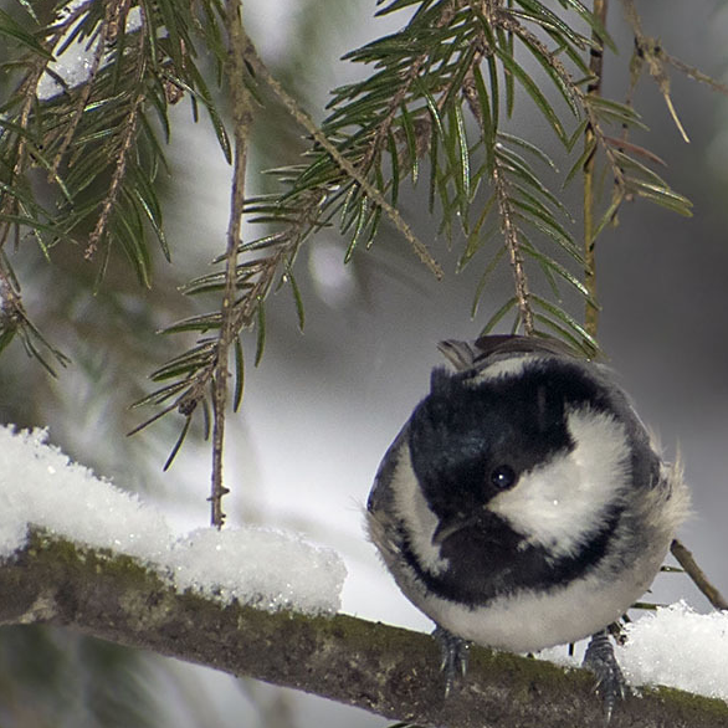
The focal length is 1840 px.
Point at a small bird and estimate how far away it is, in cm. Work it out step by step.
Position in the image: (523, 503)
Edges: (490, 336), (609, 716)
Size in pixels = √((609 - 490)² + (716 - 336)²) = 398 px
Physical size ≈ 6.7 cm
Depth = focal length · physical size / size in pixels = 1840 · 6.7 / 398 = 31.0 cm
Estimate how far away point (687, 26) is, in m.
0.411
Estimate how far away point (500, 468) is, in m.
0.303
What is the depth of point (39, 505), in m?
0.261
